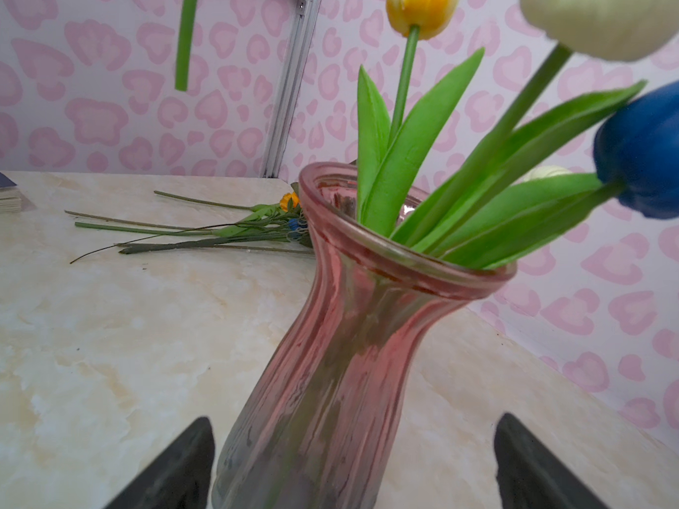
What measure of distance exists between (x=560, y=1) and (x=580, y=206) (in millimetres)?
67

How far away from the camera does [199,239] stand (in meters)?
0.483

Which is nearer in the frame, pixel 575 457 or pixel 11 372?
pixel 11 372

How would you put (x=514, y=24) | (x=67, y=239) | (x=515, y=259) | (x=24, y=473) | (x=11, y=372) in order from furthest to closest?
(x=514, y=24), (x=67, y=239), (x=11, y=372), (x=24, y=473), (x=515, y=259)

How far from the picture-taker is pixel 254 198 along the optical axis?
0.677 m

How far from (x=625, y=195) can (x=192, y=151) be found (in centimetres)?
78.5

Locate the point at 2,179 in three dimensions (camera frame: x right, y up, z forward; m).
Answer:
(-0.403, 0.085, 0.411)

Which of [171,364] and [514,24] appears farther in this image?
[514,24]

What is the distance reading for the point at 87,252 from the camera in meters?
0.388

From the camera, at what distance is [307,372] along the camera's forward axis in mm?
155

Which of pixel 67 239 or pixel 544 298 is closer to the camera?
pixel 67 239

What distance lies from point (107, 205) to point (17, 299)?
207 millimetres

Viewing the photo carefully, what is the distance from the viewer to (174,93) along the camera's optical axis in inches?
25.78

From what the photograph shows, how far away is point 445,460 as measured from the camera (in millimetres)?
307

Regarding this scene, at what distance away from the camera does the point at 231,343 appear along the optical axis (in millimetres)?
343

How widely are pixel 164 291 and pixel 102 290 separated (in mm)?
55

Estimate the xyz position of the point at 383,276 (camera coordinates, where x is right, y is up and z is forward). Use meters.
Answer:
(0.015, -0.007, 0.109)

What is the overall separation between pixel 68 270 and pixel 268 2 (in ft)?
2.068

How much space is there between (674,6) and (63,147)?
29.62 inches

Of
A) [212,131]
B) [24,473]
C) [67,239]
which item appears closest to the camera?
[24,473]

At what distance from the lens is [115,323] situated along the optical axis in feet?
1.045

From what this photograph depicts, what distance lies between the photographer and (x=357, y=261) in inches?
4.37

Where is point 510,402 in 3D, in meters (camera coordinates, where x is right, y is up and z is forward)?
(0.213, -0.172, 0.406)
